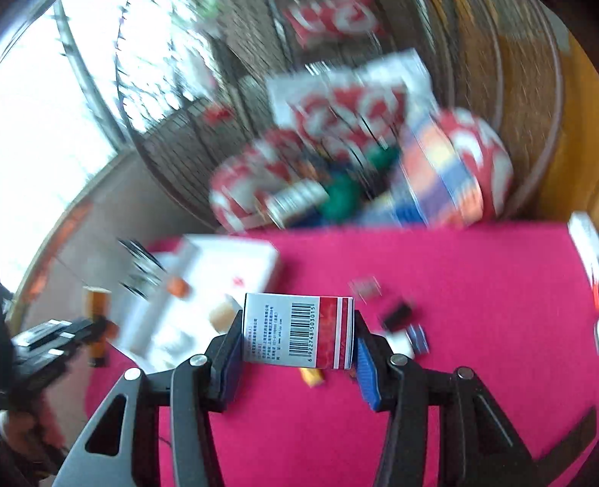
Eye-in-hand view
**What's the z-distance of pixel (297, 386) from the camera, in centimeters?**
From the viewpoint of this photo, pixel (297, 386) is 28.9 centimetres away.

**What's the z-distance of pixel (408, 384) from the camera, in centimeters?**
From the viewpoint of this photo, pixel (408, 384) is 5.9 centimetres away.

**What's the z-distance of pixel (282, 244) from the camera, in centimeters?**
From the viewpoint of this photo, pixel (282, 244) is 47.6 centimetres away.

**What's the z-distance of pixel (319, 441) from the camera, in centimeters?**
From the viewpoint of this photo, pixel (319, 441) is 22.6 centimetres away.

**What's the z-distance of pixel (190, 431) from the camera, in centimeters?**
From the viewpoint of this photo, pixel (190, 431) is 3.9 centimetres away.

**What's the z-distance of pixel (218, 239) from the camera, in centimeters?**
From the viewpoint of this photo, pixel (218, 239) is 48.5 centimetres away.

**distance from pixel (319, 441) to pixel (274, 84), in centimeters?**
The 3D distance between pixel (319, 441) and pixel (274, 84) comes to 99.1 centimetres.

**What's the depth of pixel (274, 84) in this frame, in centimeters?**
Seen from the camera, pixel (274, 84) lies at a depth of 72.3 centimetres.

